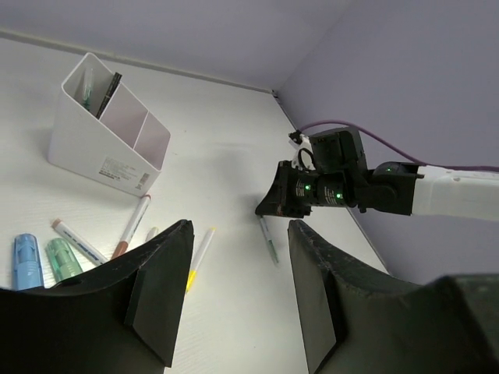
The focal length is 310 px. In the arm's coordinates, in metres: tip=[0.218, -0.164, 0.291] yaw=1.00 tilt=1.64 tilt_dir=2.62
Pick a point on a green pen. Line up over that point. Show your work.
Green pen: pixel (63, 261)
Where the gripper would land: (97, 362)
Error right in the image ≈ -0.072 m
Error up in the image ≈ 0.093 m
Image right, in the arm's axes = (cos(yaw), sin(yaw)) = (cos(1.00), sin(1.00)) = (0.540, 0.841)
Image up, in the arm's axes = (-sin(yaw), cos(yaw)) = (-0.841, 0.540)
Move = error right × image right + error up × image up = -0.072 × (0.540, 0.841) + 0.093 × (-0.841, 0.540) = (-0.117, -0.010) m
Goal = tip + move = (0.218, -0.164) + (-0.117, -0.010) = (0.101, -0.174) m
Length of the move = √((-0.117)² + (-0.010)²) = 0.117 m
Lined up already (within 0.02 m)? 0.117 ≥ 0.02, so no
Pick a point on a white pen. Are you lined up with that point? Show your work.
White pen: pixel (59, 226)
Where the gripper would land: (97, 362)
Error right in the image ≈ -0.094 m
Error up in the image ≈ 0.137 m
Image right, in the arm's axes = (cos(yaw), sin(yaw)) = (cos(1.00), sin(1.00)) = (0.540, 0.841)
Image up, in the arm's axes = (-sin(yaw), cos(yaw)) = (-0.841, 0.540)
Move = error right × image right + error up × image up = -0.094 × (0.540, 0.841) + 0.137 × (-0.841, 0.540) = (-0.166, -0.005) m
Goal = tip + move = (0.218, -0.164) + (-0.166, -0.005) = (0.052, -0.169) m
Length of the move = √((-0.166)² + (-0.005)²) = 0.166 m
Lined up (within 0.02 m)? 0.166 ≥ 0.02, so no
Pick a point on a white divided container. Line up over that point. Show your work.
White divided container: pixel (118, 151)
Where the gripper would land: (97, 362)
Error right in the image ≈ -0.066 m, after correcting for the viewing angle (in raw pixels, the point is right of the landing spot)
Error up in the image ≈ 0.224 m
Image right, in the arm's axes = (cos(yaw), sin(yaw)) = (cos(1.00), sin(1.00)) = (0.540, 0.841)
Image up, in the arm's axes = (-sin(yaw), cos(yaw)) = (-0.841, 0.540)
Move = error right × image right + error up × image up = -0.066 × (0.540, 0.841) + 0.224 × (-0.841, 0.540) = (-0.224, 0.065) m
Goal = tip + move = (0.218, -0.164) + (-0.224, 0.065) = (-0.006, -0.099) m
Length of the move = √((-0.224)² + 0.065²) = 0.233 m
Lined up already (within 0.02 m)? 0.233 ≥ 0.02, so no
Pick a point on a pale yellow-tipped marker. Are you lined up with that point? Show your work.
Pale yellow-tipped marker: pixel (199, 253)
Where the gripper would land: (97, 362)
Error right in the image ≈ 0.099 m
Error up in the image ≈ 0.166 m
Image right, in the arm's axes = (cos(yaw), sin(yaw)) = (cos(1.00), sin(1.00)) = (0.540, 0.841)
Image up, in the arm's axes = (-sin(yaw), cos(yaw)) = (-0.841, 0.540)
Move = error right × image right + error up × image up = 0.099 × (0.540, 0.841) + 0.166 × (-0.841, 0.540) = (-0.086, 0.173) m
Goal = tip + move = (0.218, -0.164) + (-0.086, 0.173) = (0.132, 0.009) m
Length of the move = √((-0.086)² + 0.173²) = 0.193 m
Lined up (within 0.02 m)? 0.193 ≥ 0.02, so no
